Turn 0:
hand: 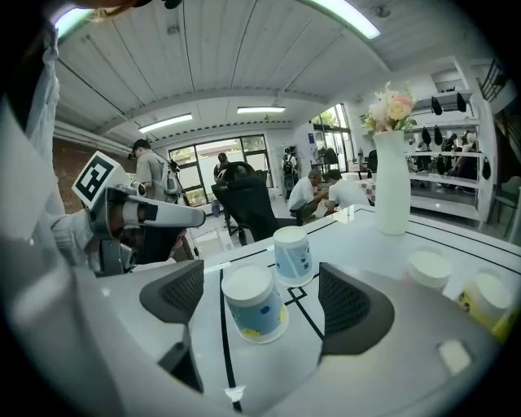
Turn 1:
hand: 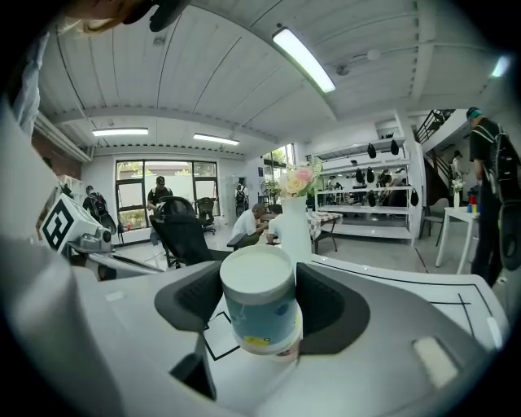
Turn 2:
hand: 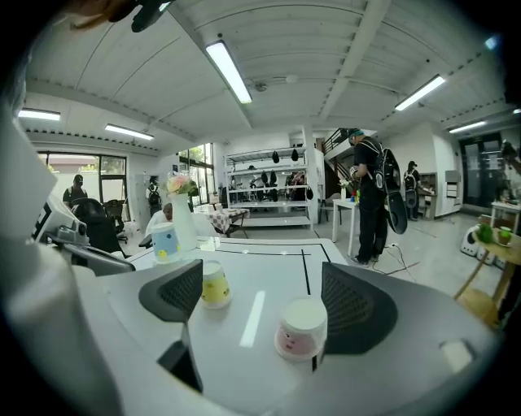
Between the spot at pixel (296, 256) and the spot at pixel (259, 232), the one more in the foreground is the spot at pixel (296, 256).
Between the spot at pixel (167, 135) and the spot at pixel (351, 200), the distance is 4.7 meters.
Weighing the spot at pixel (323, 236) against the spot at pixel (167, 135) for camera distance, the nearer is the spot at pixel (323, 236).
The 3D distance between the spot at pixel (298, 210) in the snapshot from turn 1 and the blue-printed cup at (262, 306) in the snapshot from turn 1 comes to 0.3 meters.
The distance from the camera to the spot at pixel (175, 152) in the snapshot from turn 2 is 3.7 meters.
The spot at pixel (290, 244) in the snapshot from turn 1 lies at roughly 0.3 meters from the camera.
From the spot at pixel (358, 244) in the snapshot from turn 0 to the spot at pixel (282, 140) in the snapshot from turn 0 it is 5.1 meters.
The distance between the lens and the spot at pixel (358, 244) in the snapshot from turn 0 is 0.2 meters.
